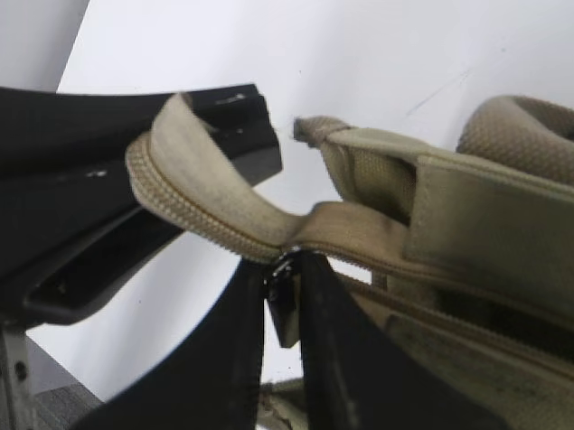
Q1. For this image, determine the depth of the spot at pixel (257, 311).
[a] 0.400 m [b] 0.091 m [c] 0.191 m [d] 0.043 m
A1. b

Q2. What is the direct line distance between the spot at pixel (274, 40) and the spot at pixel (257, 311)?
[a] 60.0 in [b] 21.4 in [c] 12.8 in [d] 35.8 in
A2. c

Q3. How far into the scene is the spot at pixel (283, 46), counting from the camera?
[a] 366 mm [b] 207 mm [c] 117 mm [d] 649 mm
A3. a

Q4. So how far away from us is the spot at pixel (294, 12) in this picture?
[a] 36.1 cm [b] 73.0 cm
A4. a

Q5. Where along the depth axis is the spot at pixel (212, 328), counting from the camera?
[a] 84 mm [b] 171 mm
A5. a

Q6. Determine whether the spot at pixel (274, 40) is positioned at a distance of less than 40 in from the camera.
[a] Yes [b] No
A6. a

